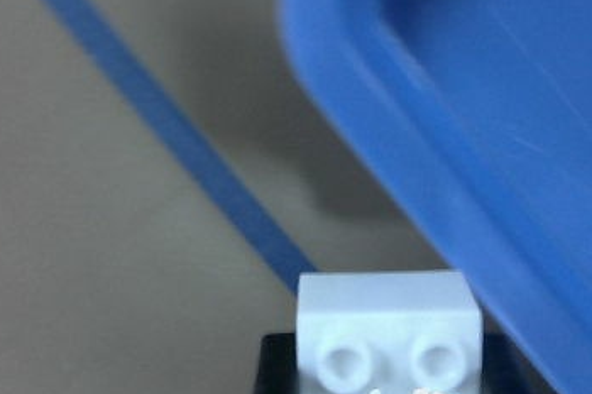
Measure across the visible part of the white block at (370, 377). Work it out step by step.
True size: about 3.1 cm
Opposite edges: (300, 377), (479, 377)
Apparent size = 479 - 300 = 179 px
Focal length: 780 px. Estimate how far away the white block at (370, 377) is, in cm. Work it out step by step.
Distance = focal length * true size / apparent size = 780 * 3.1 / 179 = 13.5 cm
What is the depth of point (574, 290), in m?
0.210
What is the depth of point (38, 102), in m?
0.223
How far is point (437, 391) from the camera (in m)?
0.133
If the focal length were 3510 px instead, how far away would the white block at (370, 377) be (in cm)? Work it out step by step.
Distance = focal length * true size / apparent size = 3510 * 3.1 / 179 = 60.8 cm
